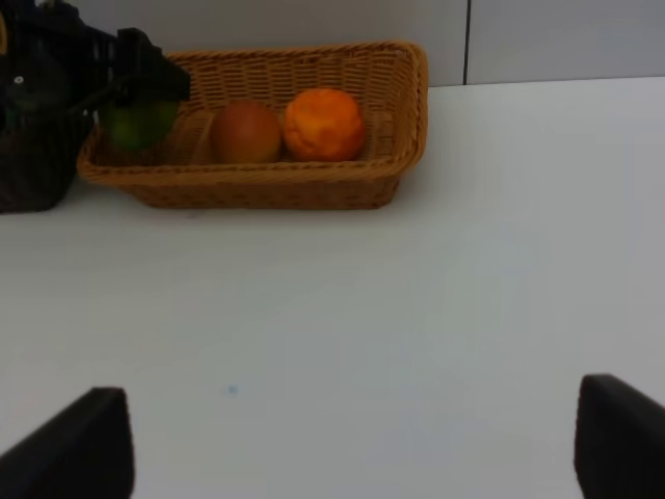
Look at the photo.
Need depth of the tan basket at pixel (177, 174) from the camera. In m, please. Tell me briefly.
Answer:
About 0.505 m from the camera.
What left-right shift would put the TCP in line with the tan basket (m)? Tell me briefly.
Answer:
Around 0.127 m left.
